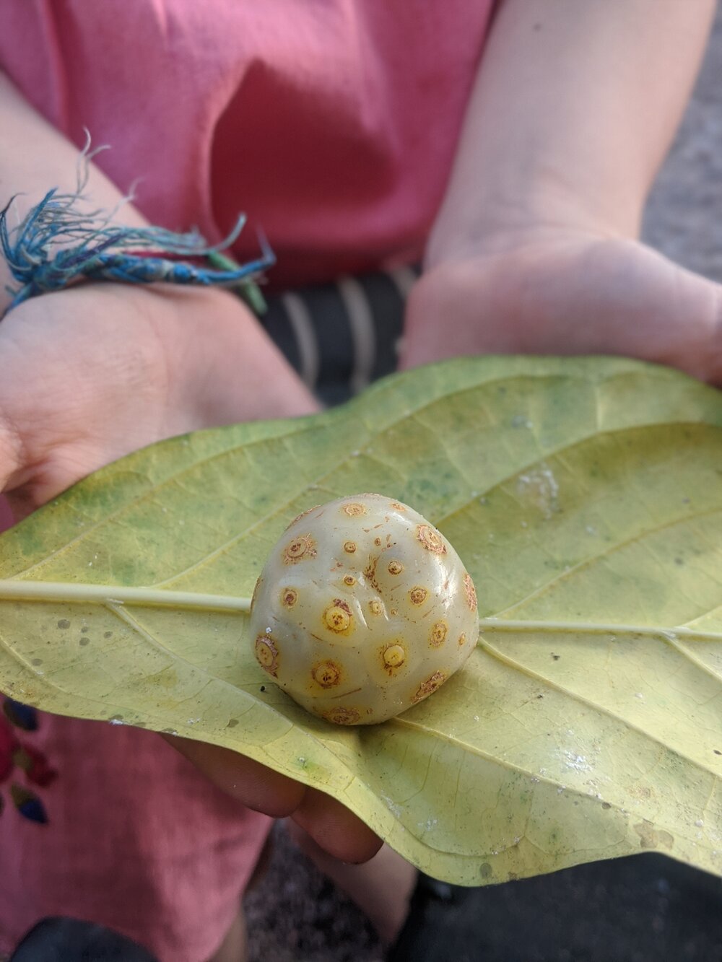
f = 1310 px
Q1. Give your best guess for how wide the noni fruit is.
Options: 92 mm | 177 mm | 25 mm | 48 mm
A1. 48 mm

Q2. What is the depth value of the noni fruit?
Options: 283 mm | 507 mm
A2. 283 mm

